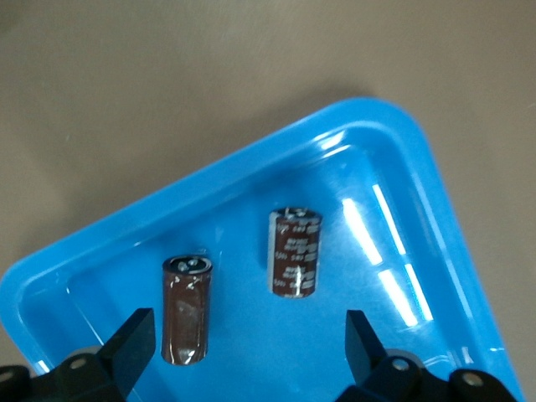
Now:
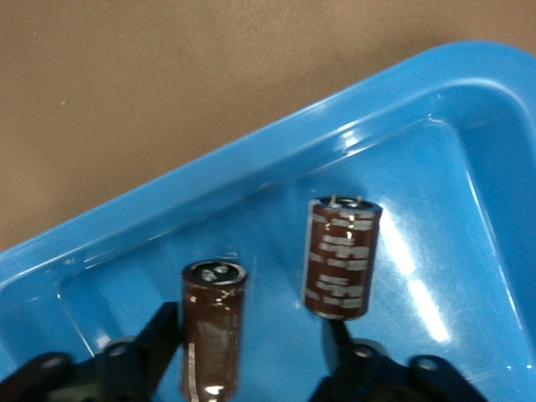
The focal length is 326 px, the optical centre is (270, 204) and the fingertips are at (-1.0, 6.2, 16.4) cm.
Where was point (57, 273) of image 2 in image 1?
[65, 273]
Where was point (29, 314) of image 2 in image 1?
[45, 305]
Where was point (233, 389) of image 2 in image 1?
[202, 350]
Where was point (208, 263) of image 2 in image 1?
[183, 257]
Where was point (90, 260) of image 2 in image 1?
[93, 261]
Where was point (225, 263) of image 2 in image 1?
[196, 257]
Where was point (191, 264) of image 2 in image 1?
[170, 258]
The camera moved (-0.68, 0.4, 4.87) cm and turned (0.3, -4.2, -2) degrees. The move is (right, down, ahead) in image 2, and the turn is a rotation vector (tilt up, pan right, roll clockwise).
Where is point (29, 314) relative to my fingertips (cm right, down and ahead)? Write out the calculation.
Match in image 1: (45, 305)
Lens distortion: small
With the camera's turn undone = (45, 305) rotated by (-0.3, 4.2, 2) degrees = (75, 295)
Parallax in x = 75 − 29 = 46 px
Pixels from centre = 75 − 270 = -195 px
Depth = (focal length × move right − pixels from centre × move ahead) / parallax = (326 × (-0.68) − (-195) × 4.87) / 46 = (-221.68 − (-949.65)) / 46 = 727.97 / 46 = 15.8 cm
Right of the camera = (x − centre x) × depth / focal length = (29 − 270) × 15.8 / 326 = -11.7 cm
Down from the camera = (y − centre y) × depth / focal length = (314 − 204) × 15.8 / 326 = 5.3 cm
From the fingertips = (right, down, depth) − fingertips = (-11.7, 5.3, 15.8) − (-1.0, 6.2, 16.4) = (-10.7, -0.9, -0.6) cm
Between the fingers? no
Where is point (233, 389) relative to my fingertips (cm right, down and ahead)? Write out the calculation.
Match in image 1: (202, 350)
Lens distortion: small
With the camera's turn undone = (202, 350) rotated by (-0.3, 4.2, 2) degrees = (221, 348)
Parallax in y = 348 − 389 = -41 px
Pixels from centre = 348 − 204 = 144 px
Depth = (focal length × move down − pixels from centre × move ahead) / parallax = (326 × 0.4 − 144 × 4.87) / (-41) = (130.4 − 701.28) / (-41) = -570.88 / (-41) = 13.9 cm
Right of the camera = (x − centre x) × depth / focal length = (233 − 270) × 13.9 / 326 = -1.6 cm
Down from the camera = (y − centre y) × depth / focal length = (389 − 204) × 13.9 / 326 = 7.9 cm
From the fingertips = (right, down, depth) − fingertips = (-1.6, 7.9, 13.9) − (-1.0, 6.2, 16.4) = (-0.6, 1.7, -2.5) cm
Between the fingers? maybe
